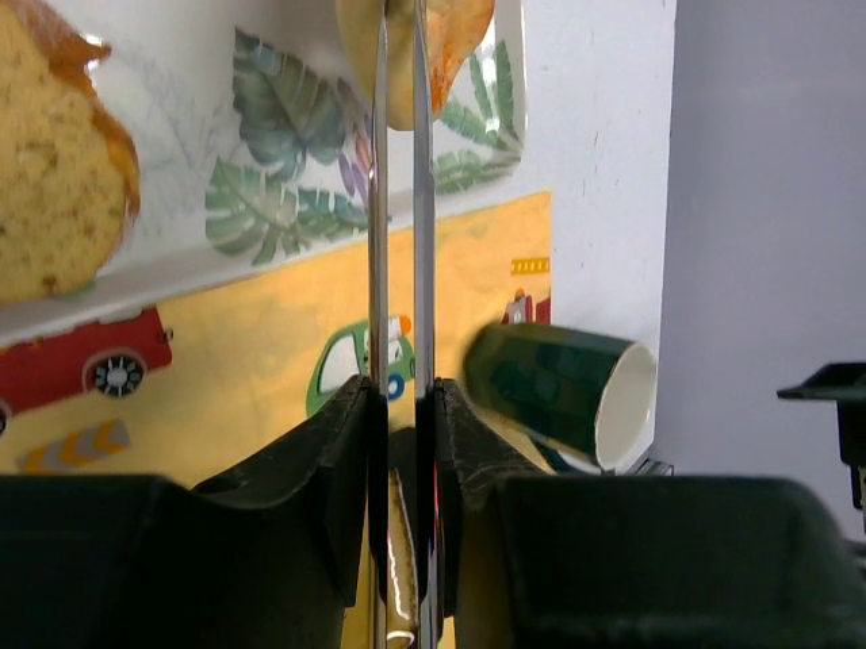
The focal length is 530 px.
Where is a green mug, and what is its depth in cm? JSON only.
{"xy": [578, 388], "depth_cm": 31.3}
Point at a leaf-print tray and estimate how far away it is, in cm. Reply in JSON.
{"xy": [233, 93], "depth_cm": 22.5}
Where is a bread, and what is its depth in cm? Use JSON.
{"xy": [68, 158], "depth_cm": 16.9}
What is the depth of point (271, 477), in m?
0.078
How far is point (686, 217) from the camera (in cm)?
63.7
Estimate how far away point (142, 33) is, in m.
0.196
